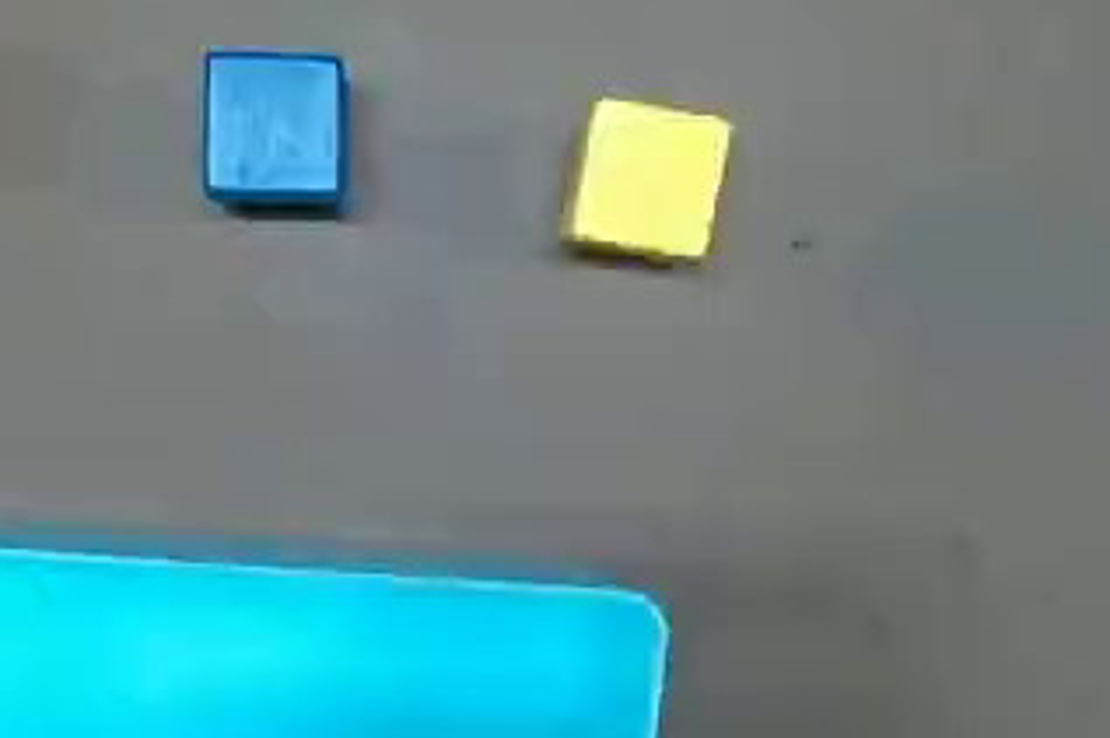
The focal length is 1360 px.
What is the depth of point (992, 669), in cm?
54.7
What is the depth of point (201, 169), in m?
0.524
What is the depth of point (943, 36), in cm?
51.2
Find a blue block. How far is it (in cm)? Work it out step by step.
Pixel: (271, 99)
Opposite edges: (274, 54), (274, 204)
Size in pixels = 204 - 54 = 150 px
Actual size: about 5.2 cm
Depth = focal length * actual size / size in pixels = 1360 * 5.2 / 150 = 47.1 cm
